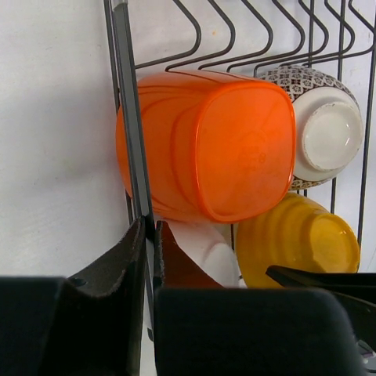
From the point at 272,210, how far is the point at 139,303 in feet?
0.602

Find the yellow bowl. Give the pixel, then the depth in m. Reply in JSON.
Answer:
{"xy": [299, 239], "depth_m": 0.247}

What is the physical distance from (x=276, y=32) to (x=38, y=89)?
23.3 cm

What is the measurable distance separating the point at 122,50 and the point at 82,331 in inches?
4.63

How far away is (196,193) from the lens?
0.173 meters

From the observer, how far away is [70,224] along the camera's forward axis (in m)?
0.234

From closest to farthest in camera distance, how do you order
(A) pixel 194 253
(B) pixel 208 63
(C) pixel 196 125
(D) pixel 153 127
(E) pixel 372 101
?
(C) pixel 196 125, (D) pixel 153 127, (A) pixel 194 253, (B) pixel 208 63, (E) pixel 372 101

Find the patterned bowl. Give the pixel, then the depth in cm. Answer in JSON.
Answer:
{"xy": [319, 129], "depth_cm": 23.9}

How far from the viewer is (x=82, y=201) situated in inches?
9.28

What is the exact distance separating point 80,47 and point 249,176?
15.0cm

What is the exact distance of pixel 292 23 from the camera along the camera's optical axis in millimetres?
317

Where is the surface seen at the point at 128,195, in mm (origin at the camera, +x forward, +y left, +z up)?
(248, 48, -6)

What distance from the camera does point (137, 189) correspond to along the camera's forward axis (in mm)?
150

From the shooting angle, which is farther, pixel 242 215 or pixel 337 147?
pixel 337 147

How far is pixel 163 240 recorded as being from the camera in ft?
0.371

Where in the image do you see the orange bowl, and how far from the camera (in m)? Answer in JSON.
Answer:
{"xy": [213, 144], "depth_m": 0.170}

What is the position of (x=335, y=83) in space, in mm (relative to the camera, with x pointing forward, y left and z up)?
(252, -116, 83)

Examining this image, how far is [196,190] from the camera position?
0.172 m

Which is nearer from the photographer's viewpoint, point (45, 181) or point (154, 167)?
point (154, 167)

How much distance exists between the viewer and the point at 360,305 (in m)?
0.157
